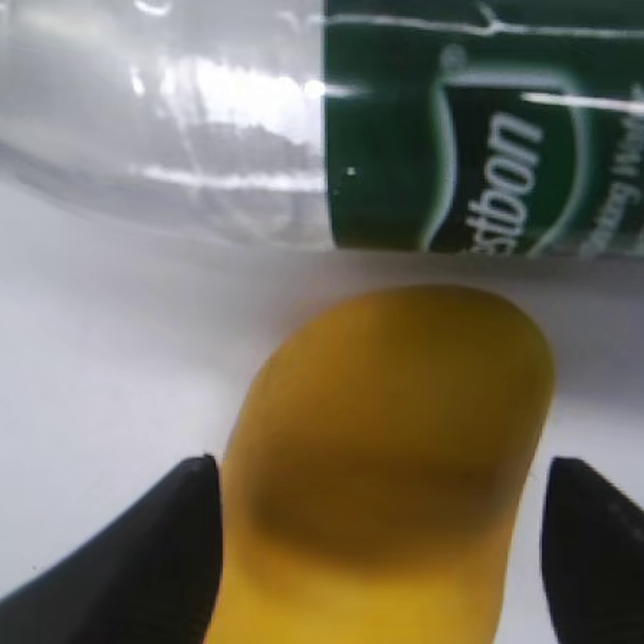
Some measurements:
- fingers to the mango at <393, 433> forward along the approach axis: 0.02m
